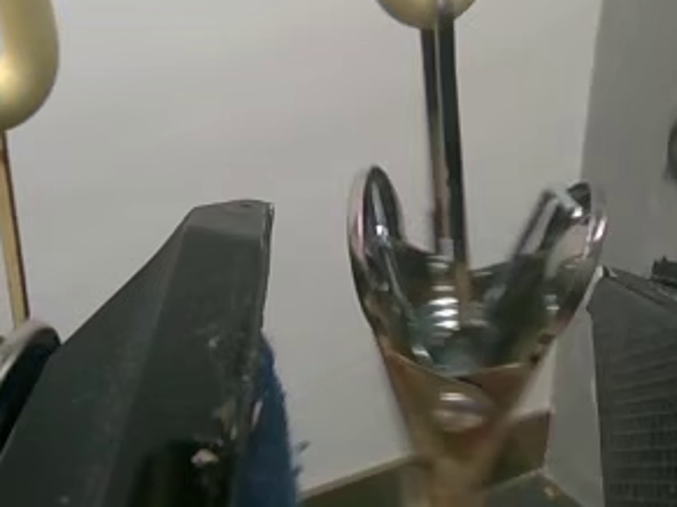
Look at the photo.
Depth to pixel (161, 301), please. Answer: 79 mm
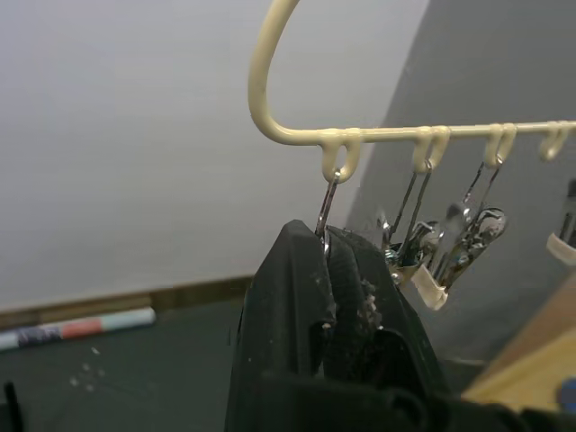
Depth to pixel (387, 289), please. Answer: 71 mm
